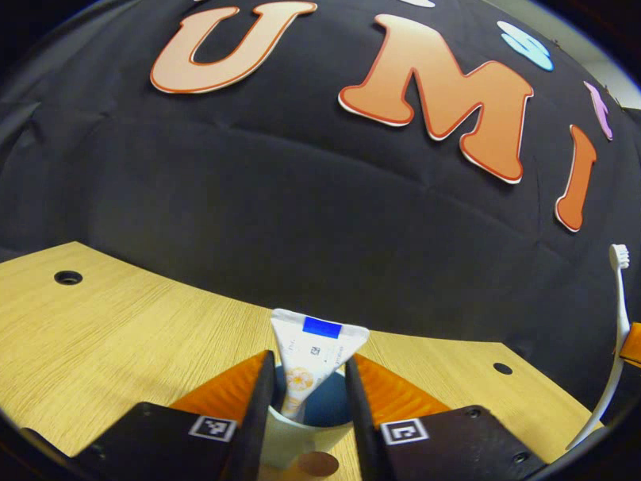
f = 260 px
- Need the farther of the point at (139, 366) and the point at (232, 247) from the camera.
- My answer is the point at (232, 247).
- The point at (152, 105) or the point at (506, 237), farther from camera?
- I think the point at (506, 237).
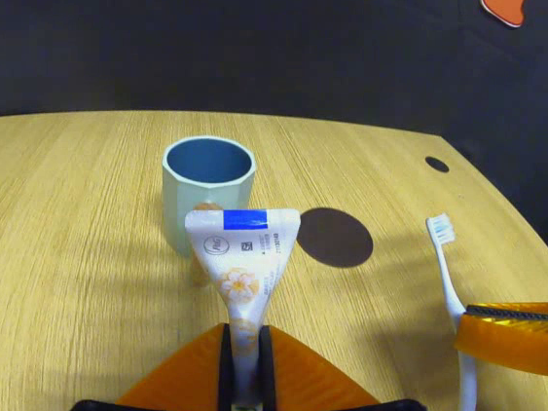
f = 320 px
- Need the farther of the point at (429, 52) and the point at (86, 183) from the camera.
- My answer is the point at (429, 52).
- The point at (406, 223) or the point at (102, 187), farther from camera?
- I think the point at (406, 223).
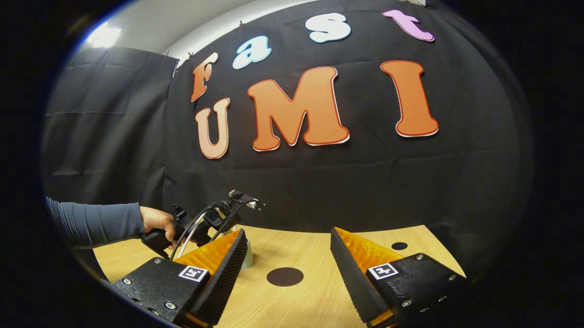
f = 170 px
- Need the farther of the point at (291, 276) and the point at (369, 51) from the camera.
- My answer is the point at (369, 51).
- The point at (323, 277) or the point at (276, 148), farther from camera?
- I think the point at (276, 148).
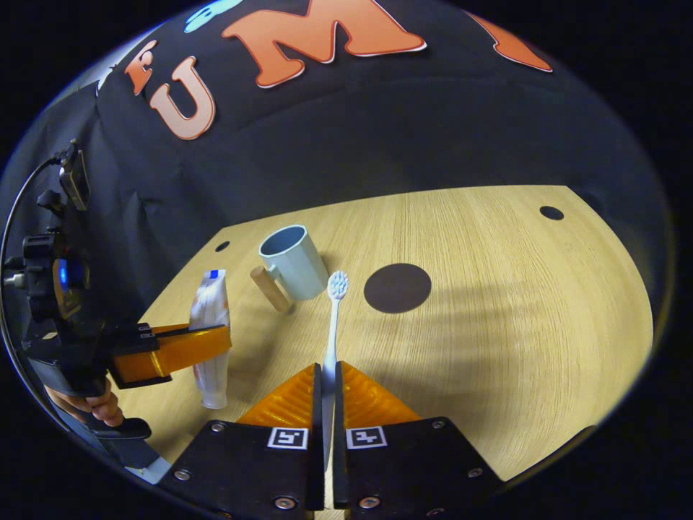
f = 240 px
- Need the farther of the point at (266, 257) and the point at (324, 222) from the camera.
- My answer is the point at (324, 222).
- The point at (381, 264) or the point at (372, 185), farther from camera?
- I think the point at (372, 185).
